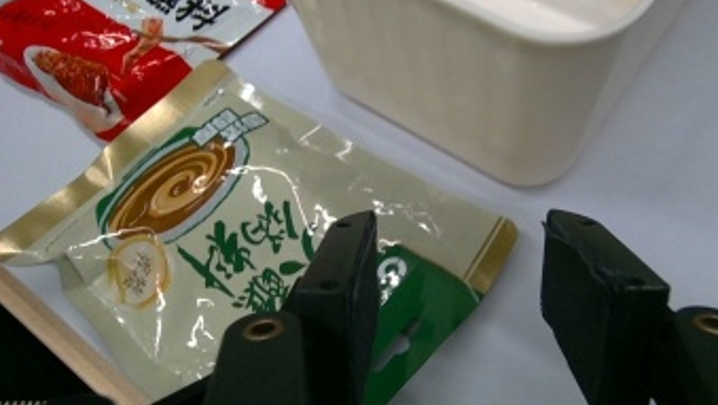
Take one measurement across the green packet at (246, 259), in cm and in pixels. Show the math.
True span: about 13.1 cm
Opposite edges: (134, 383), (351, 145)
Apparent span = sqrt((351 - 134)^2 + (383 - 145)^2) = 322 px
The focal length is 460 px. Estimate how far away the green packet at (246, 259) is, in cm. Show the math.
Depth = focal length * true span / apparent span = 460 * 13.1 / 322 = 18.7 cm
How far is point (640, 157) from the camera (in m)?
0.202
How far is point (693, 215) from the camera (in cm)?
18.8
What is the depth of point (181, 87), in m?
0.226
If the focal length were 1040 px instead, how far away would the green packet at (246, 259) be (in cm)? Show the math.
Depth = focal length * true span / apparent span = 1040 * 13.1 / 322 = 42.3 cm
